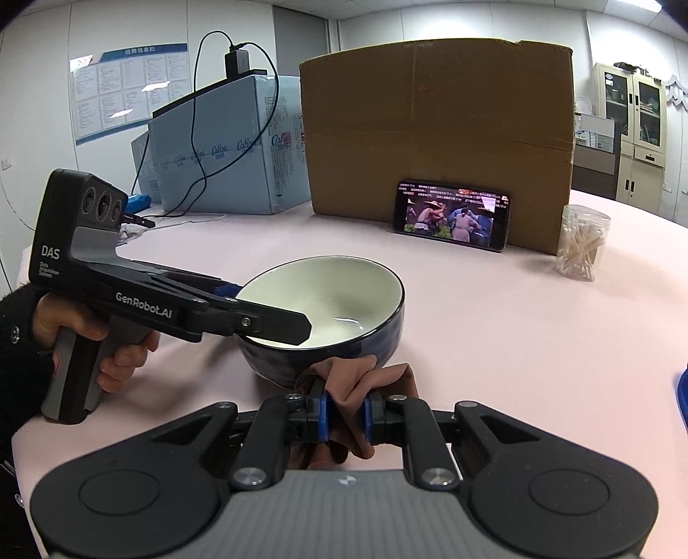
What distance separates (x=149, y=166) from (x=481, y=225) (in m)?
1.10

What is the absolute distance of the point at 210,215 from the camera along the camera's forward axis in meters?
0.70

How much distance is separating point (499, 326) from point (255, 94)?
0.58 metres

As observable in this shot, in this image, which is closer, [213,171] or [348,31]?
[213,171]

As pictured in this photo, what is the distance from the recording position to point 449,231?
0.43 m

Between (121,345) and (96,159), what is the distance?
2.84 meters

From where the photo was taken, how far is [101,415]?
194mm

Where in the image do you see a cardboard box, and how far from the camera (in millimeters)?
(438, 138), 405 millimeters

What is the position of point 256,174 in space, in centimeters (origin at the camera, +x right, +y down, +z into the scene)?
(-17.8, -26.4, 60.1)

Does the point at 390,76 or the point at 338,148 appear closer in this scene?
the point at 390,76

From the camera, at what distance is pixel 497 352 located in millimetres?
233

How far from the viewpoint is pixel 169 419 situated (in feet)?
0.64

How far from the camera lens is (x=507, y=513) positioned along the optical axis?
42mm

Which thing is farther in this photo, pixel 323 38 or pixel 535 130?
pixel 323 38

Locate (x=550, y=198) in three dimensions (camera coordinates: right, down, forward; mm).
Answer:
(278, -142, 352)

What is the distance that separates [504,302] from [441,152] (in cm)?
25.0

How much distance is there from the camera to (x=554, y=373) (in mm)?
203

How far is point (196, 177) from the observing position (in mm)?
702

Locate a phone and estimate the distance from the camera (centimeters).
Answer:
(451, 219), 42.5 centimeters

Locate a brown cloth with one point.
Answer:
(348, 387)
